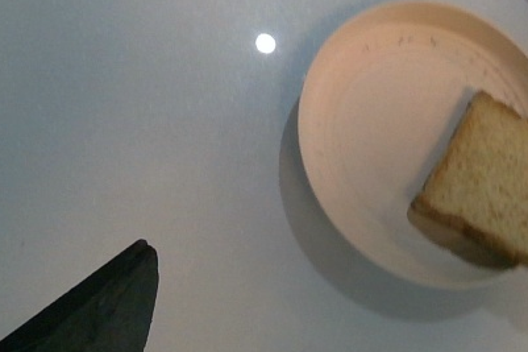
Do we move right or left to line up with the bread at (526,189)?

For the bread at (526,189), it's right.

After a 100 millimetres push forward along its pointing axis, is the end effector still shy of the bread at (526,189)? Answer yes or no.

yes

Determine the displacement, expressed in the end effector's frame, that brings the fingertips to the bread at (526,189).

Move the gripper 134 millimetres to the right, 138 millimetres down and 229 millimetres forward.

